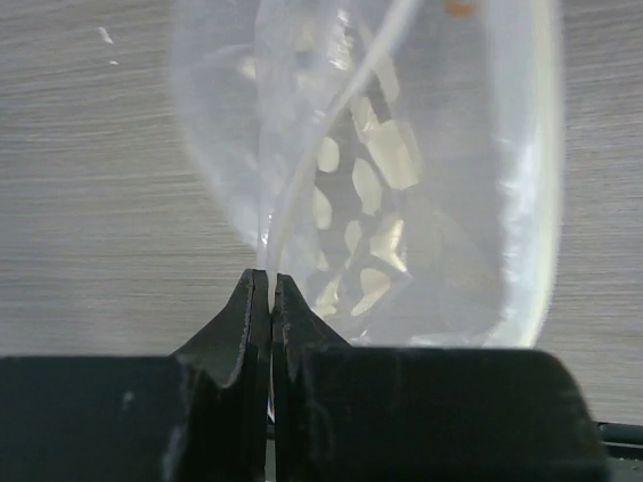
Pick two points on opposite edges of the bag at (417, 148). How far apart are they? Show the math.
True size ≈ 24.4 cm
Opposite edges: (188, 148), (561, 148)
Size in pixels = 561 − 188 = 373 px
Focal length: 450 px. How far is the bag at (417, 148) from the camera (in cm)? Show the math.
Distance = focal length × true size / size in pixels = 450 × 24.4 / 373 = 29.4 cm
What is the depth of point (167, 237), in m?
0.366
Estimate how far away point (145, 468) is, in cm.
2.9
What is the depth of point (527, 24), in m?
0.244
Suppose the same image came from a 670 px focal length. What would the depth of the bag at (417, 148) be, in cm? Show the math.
Distance = focal length × true size / size in pixels = 670 × 24.4 / 373 = 43.8 cm
